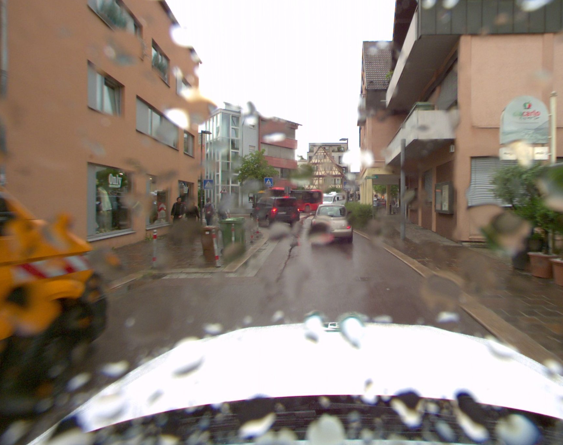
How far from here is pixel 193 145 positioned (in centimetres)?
2047

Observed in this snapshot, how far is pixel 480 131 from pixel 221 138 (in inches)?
1351

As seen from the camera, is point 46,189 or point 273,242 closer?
point 46,189

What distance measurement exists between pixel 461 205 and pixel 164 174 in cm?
1290

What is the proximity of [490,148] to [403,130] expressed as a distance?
3.21 m

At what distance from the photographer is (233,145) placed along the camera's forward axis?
42.9m

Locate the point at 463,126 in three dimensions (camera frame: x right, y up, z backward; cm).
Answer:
(627, 325, -985)

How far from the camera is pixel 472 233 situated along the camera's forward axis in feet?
33.1

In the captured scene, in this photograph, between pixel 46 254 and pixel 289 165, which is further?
pixel 289 165

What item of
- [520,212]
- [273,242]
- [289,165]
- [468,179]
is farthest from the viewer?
[289,165]

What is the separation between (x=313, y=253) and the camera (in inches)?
390

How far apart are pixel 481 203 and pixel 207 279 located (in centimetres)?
927

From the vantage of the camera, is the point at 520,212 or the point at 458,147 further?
the point at 458,147

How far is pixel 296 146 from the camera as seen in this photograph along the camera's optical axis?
46.8 meters

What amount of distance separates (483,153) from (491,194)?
14.9ft

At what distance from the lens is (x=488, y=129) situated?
9.68 metres

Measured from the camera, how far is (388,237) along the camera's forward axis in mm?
12261

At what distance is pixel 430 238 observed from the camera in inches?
454

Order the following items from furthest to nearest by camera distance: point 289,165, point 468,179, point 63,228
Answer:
point 289,165
point 468,179
point 63,228

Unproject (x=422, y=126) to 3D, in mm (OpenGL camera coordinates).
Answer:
(5088, 3391, -10503)

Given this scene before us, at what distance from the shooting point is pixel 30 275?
2661 millimetres

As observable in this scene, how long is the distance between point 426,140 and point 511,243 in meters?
5.59

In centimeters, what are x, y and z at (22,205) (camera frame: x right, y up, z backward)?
(-180, 13, -259)
